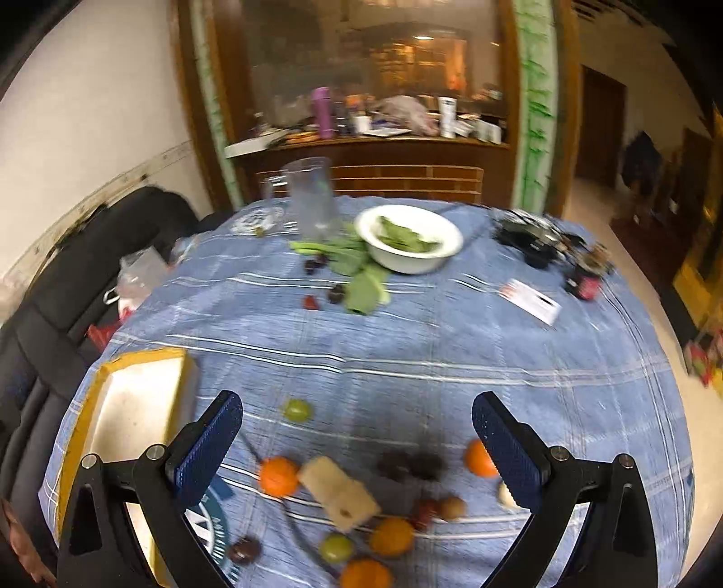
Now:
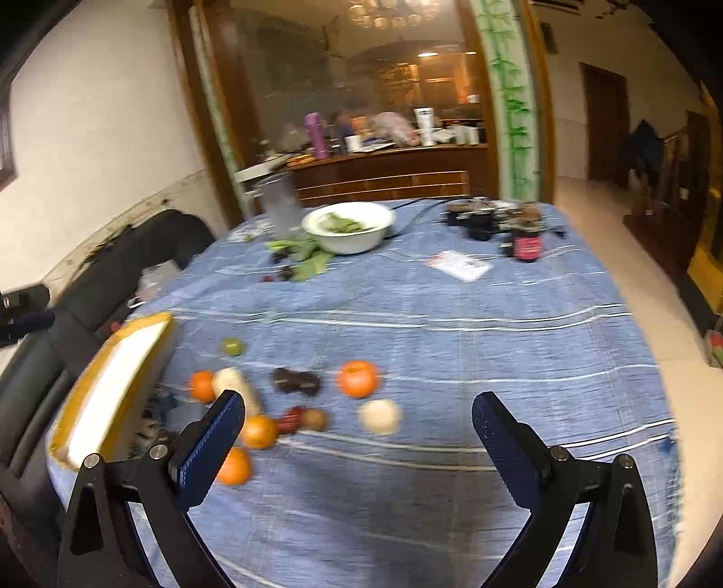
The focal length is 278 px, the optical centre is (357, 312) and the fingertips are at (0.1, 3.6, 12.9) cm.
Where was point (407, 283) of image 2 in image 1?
[493, 323]
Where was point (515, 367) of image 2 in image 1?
[602, 422]
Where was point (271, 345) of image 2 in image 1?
[353, 408]
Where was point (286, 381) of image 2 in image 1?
[406, 469]
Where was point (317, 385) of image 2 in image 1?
[439, 466]
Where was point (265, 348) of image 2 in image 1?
[346, 413]
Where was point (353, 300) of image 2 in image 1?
[444, 345]
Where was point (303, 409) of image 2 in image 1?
[437, 501]
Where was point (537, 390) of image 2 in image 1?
[618, 444]
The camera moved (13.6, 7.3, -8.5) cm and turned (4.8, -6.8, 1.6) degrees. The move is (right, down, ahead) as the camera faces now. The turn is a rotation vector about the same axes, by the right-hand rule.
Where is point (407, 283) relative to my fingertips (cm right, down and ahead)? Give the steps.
Match in image 1: (493, 323)
Lens distortion: too large to triangulate
Estimated depth ≈ 37.4 cm
Right of the camera ≈ 6.9 cm
Down from the camera ≈ -3.9 cm
Offset = (right, down, depth) - fingertips = (6.9, -3.9, 37.4) - (0.1, 3.6, 12.9) = (6.8, -7.5, 24.5) cm
Between the fingers? no
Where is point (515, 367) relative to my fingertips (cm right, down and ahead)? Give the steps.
Match in image 1: (602, 422)
Lens distortion: too large to triangulate
Estimated depth ≈ 23.4 cm
Right of the camera ≈ 15.4 cm
Down from the camera ≈ 5.3 cm
Offset = (right, down, depth) - fingertips = (15.4, 5.3, 23.4) - (0.1, 3.6, 12.9) = (15.3, 1.7, 10.5) cm
Between the fingers? no
